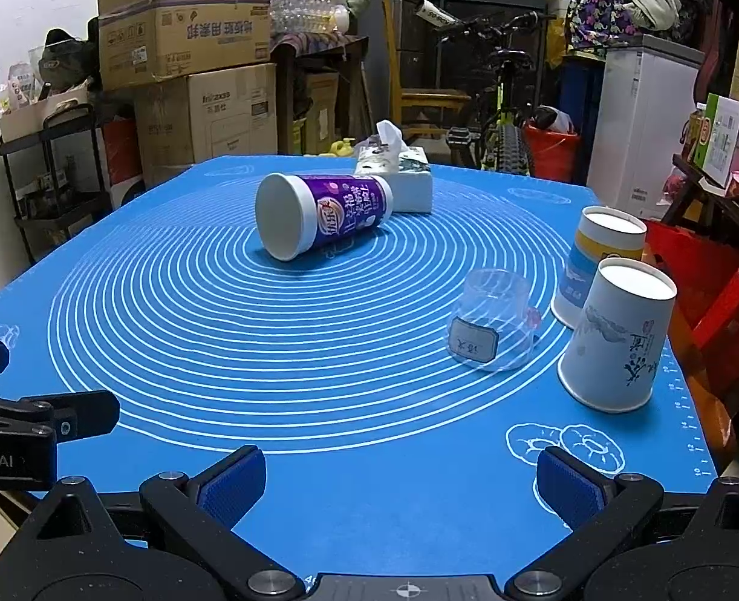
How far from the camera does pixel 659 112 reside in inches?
46.43

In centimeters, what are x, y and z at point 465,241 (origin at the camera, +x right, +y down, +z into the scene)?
(10.0, -6.4, 47.0)

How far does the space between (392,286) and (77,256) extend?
391 mm

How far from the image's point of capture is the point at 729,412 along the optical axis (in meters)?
0.577

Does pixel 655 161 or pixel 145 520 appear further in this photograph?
pixel 655 161

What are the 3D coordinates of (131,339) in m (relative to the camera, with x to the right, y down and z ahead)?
(-0.190, 0.027, 0.325)

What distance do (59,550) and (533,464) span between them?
0.225 m

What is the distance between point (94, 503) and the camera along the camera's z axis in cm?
7.0

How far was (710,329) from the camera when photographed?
709mm

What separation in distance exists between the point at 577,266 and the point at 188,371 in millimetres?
292

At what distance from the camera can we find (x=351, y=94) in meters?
2.017

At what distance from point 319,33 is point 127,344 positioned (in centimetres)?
154.5

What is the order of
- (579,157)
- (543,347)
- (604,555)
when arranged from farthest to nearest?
(579,157)
(543,347)
(604,555)

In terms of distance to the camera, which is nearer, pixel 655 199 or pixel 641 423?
pixel 641 423

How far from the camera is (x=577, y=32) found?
171.7 centimetres

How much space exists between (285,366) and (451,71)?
10.508 feet

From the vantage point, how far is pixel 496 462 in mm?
225

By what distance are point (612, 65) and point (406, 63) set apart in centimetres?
136.4

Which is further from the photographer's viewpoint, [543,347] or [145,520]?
[543,347]

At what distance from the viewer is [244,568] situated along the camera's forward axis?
59mm

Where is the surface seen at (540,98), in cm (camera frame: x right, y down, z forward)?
(103.4, -129.7, 250.6)

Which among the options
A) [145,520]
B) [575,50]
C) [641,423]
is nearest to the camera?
[145,520]

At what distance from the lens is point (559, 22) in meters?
1.898
